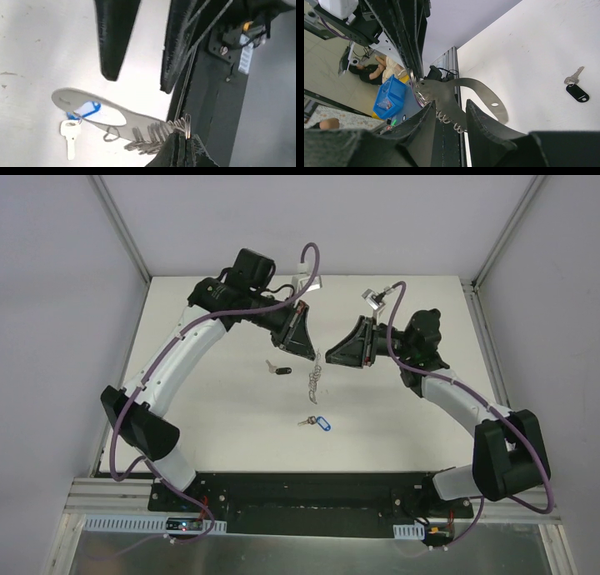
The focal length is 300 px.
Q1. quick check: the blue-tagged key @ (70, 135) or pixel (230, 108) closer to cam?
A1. Pretty sure it's the blue-tagged key @ (70, 135).

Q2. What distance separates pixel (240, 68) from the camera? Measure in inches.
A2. Pixel (240, 68) sits about 22.8 inches away.

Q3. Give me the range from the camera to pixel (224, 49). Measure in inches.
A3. It's about 21.9 inches away.

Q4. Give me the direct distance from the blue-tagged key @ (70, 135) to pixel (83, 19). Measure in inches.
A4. approx 6.5 inches

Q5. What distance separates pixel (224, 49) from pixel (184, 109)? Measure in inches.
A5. Best guess: 5.6 inches.

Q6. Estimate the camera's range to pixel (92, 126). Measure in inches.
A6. Maybe 17.1 inches.

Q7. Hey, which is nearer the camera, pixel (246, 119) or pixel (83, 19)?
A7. Pixel (83, 19).

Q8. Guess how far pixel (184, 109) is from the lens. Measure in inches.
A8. About 20.1 inches.

